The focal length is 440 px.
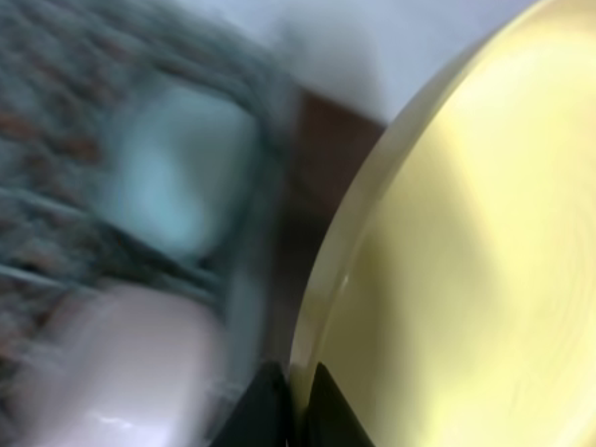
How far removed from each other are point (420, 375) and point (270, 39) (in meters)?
0.390

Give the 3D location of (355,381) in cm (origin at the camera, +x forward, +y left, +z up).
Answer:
(11.0, -1.4, -4.0)

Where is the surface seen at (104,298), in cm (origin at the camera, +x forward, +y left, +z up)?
(30.5, 13.7, -5.3)

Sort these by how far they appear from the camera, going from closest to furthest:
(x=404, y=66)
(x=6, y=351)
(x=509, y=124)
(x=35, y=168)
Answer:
(x=509, y=124)
(x=6, y=351)
(x=35, y=168)
(x=404, y=66)

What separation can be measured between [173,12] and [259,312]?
0.275 meters

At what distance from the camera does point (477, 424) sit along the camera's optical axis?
0.473 ft

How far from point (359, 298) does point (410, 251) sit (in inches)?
0.80

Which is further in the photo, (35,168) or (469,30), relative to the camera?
(469,30)

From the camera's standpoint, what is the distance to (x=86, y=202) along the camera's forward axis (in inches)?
12.87

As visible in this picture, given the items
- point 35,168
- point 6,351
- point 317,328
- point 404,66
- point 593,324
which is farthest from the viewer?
point 404,66

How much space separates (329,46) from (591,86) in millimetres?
340

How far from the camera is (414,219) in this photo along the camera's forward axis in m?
0.114

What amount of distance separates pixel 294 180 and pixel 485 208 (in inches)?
12.54

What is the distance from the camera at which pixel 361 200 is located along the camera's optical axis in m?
0.091

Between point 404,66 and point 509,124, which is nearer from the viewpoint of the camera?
point 509,124

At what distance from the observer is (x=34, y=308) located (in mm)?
289

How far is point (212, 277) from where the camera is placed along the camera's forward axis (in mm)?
337

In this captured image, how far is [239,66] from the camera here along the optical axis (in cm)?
40.5

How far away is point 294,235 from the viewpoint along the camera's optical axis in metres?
0.414

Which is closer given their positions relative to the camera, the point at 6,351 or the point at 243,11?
the point at 6,351

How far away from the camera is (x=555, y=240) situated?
0.145m

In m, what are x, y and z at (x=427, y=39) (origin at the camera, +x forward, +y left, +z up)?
(0.416, -0.123, 0.175)

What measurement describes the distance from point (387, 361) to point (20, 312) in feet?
0.882
